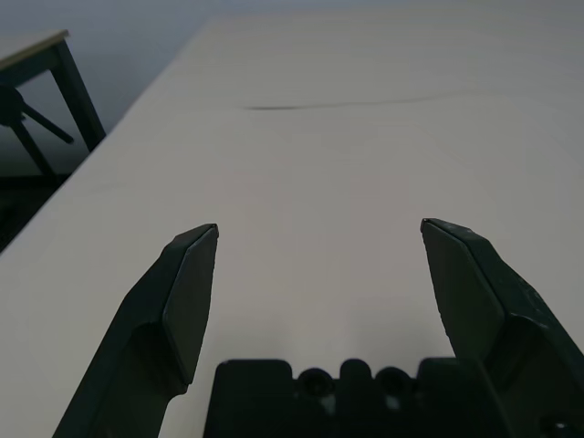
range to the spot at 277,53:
25.3 inches
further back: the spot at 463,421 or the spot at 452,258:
The spot at 452,258
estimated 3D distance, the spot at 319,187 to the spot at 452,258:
8.2 inches
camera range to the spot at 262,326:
7.8 inches
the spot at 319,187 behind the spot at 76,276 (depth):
2.6 inches
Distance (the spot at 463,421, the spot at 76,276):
9.8 inches
